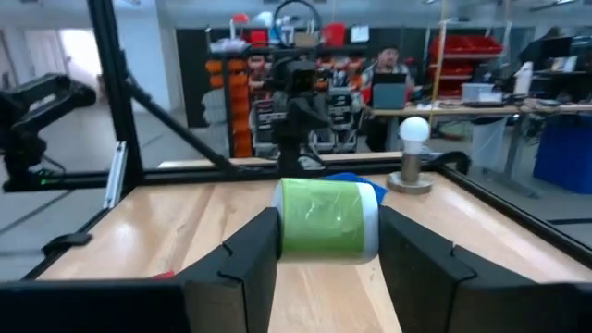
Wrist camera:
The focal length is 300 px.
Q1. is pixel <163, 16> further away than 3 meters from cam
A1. Yes.

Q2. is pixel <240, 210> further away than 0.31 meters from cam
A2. Yes.

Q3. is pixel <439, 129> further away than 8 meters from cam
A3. No.

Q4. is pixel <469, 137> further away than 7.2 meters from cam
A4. No.

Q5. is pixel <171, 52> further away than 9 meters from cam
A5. No.

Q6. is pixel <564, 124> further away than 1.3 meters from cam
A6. Yes.

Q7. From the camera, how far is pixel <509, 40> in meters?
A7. Approx. 4.10 meters.

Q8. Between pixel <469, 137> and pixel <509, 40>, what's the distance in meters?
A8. Approx. 1.94 meters.

